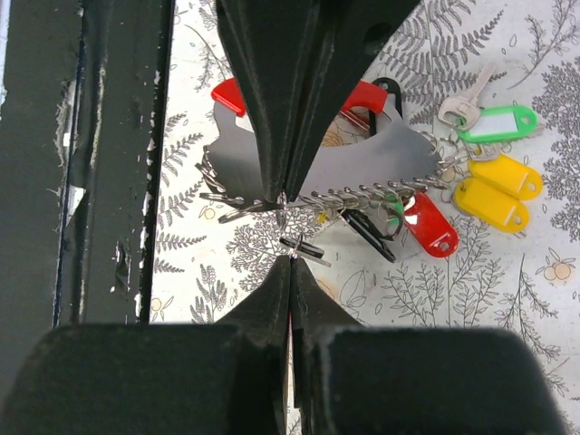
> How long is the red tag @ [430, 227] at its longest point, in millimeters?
42 mm
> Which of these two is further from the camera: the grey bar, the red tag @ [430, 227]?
the red tag
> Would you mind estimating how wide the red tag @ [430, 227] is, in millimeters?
23 mm
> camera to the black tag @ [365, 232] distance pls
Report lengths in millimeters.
228 mm
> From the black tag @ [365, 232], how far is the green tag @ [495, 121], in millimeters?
111 mm
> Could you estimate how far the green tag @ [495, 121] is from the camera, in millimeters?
228 mm
